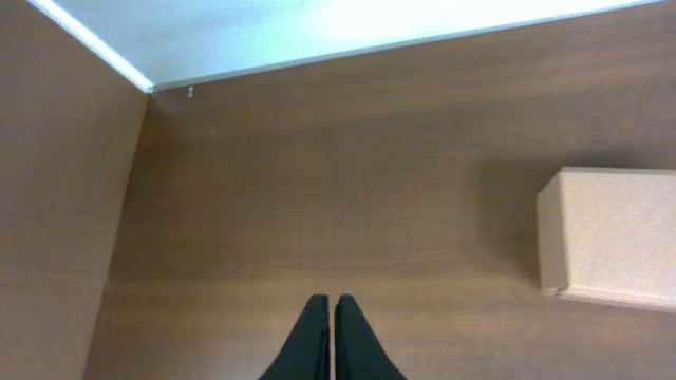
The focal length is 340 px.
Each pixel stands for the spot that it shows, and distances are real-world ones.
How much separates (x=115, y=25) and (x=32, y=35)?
0.396 ft

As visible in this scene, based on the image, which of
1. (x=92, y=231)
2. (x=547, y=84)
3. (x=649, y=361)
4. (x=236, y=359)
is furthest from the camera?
(x=92, y=231)

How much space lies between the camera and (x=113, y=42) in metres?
0.640

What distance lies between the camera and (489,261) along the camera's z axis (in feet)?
1.534

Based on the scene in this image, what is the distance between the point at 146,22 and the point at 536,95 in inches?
26.28

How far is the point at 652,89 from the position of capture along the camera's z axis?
0.498m

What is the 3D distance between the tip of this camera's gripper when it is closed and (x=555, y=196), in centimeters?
40.2

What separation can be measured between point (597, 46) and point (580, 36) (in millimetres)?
32

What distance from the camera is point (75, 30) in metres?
0.595

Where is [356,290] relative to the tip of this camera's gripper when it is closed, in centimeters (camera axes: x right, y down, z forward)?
(2.7, 11.1, 40.1)

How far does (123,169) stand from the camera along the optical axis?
0.670 metres

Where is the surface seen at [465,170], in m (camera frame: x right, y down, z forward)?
(0.192, -0.031, 0.521)

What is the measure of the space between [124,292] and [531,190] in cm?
67.7

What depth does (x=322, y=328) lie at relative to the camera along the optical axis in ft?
0.236

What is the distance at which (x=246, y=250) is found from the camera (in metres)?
0.561

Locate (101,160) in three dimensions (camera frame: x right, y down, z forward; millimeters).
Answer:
(-436, -55, 626)

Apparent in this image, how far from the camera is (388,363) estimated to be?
0.059 meters

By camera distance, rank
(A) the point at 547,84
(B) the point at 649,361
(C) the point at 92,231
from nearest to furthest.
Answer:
(B) the point at 649,361 → (A) the point at 547,84 → (C) the point at 92,231

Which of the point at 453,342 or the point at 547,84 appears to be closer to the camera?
the point at 453,342

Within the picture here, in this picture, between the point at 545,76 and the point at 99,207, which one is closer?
the point at 545,76

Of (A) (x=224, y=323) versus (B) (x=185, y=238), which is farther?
(B) (x=185, y=238)

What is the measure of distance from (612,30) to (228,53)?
0.664 meters

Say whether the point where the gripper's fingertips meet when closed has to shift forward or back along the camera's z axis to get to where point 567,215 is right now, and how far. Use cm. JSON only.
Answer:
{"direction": "forward", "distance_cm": 27.3}

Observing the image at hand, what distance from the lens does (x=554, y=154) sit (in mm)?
497

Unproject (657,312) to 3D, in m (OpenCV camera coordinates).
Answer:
(0.378, 0.145, 0.404)

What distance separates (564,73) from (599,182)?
0.830 feet

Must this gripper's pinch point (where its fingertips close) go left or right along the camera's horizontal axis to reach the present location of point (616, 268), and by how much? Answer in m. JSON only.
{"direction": "right", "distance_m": 0.275}
